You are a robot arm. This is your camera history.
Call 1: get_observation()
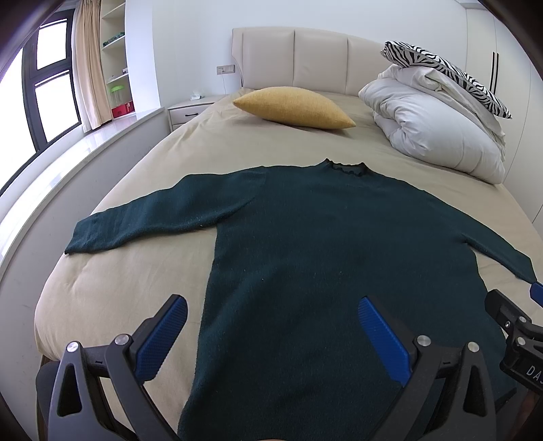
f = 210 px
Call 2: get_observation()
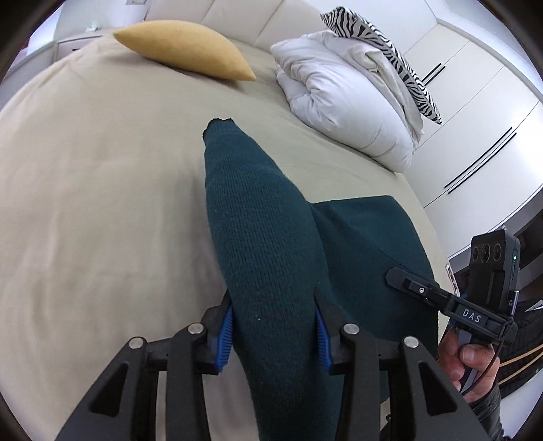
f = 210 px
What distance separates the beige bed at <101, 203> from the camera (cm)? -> 14.7 cm
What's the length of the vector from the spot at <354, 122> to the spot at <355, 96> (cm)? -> 7.5 cm
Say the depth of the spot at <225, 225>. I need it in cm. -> 11.6 cm
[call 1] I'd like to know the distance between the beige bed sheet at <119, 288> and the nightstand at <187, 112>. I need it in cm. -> 160.8 cm
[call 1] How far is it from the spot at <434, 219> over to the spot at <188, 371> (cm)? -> 44.6 cm
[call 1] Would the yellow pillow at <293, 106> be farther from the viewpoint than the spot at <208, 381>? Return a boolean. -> true
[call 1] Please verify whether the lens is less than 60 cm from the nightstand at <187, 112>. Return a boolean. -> false
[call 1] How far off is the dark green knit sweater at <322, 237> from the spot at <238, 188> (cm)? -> 16.1 cm
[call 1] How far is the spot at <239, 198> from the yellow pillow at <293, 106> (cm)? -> 42.9 cm
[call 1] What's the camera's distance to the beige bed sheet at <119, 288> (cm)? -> 19.3 cm
